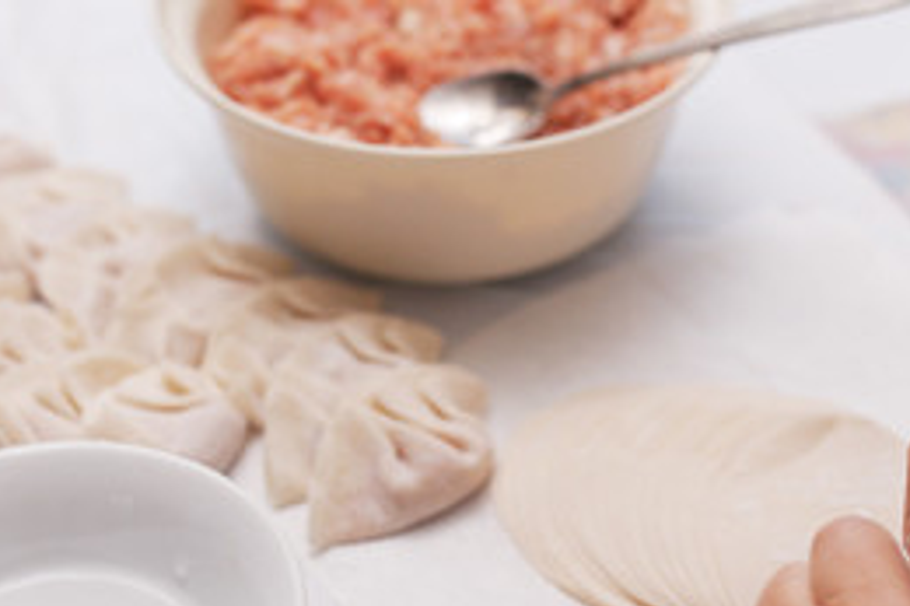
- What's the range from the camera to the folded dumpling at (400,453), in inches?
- Approximately 22.5in
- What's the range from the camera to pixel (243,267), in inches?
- Approximately 25.2in
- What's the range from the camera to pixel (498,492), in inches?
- Approximately 22.9in
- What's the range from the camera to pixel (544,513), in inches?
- Approximately 22.5in
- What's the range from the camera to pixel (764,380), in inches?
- Approximately 24.3in
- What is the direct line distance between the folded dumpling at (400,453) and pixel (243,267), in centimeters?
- Approximately 10.6cm
